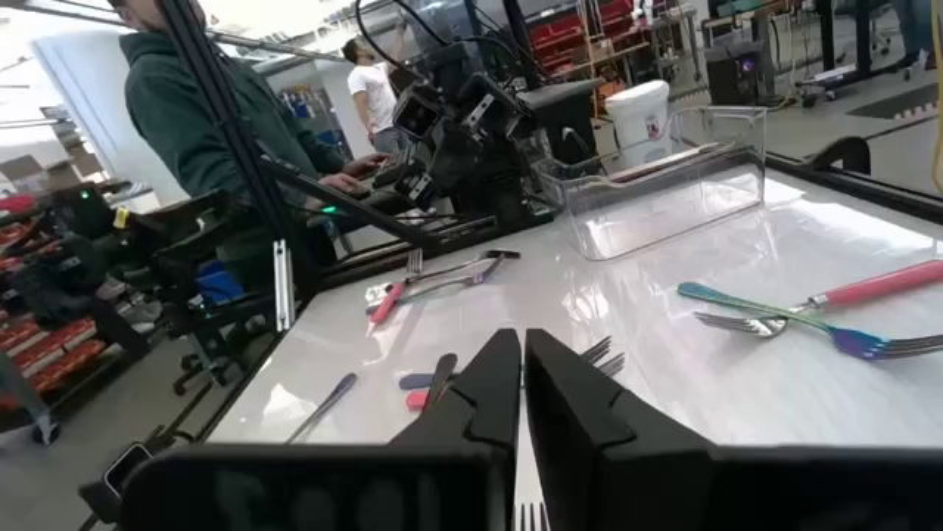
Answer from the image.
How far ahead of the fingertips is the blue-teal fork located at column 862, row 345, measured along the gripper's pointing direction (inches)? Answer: 7.4 in.
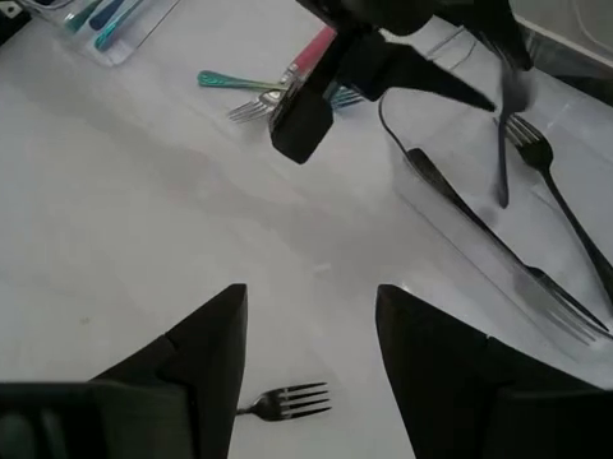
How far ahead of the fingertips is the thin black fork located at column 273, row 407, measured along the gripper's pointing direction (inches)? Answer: 7.0 in.
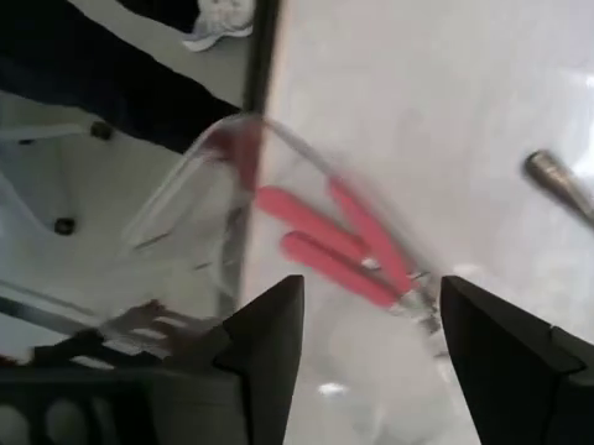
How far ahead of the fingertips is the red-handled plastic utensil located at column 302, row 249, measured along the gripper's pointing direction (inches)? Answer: 7.7 in.
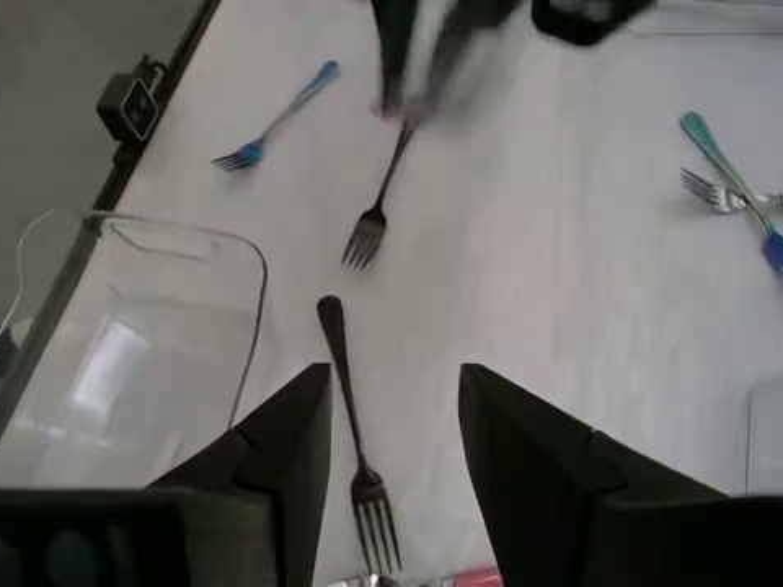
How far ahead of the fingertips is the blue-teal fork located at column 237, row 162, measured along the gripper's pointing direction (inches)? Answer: 16.5 in.
